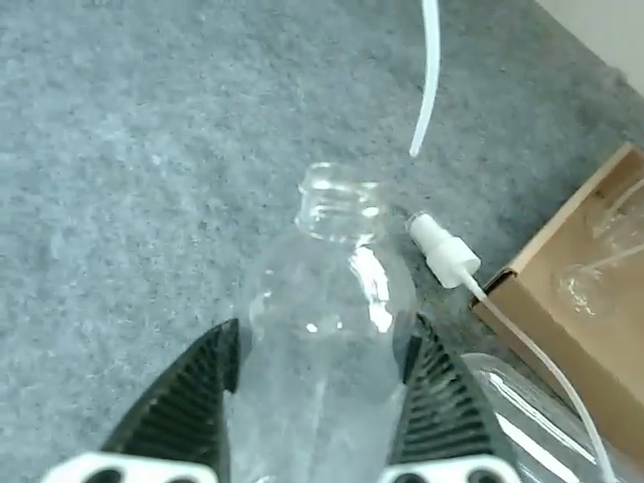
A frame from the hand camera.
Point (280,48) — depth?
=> 32 centimetres
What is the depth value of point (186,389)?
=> 9 centimetres
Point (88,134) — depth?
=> 24 centimetres
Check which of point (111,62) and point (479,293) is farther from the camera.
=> point (111,62)
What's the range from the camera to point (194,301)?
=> 21 centimetres
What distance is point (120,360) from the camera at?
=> 19 centimetres
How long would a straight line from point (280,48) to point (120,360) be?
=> 23 centimetres
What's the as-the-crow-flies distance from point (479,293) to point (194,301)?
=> 14 centimetres
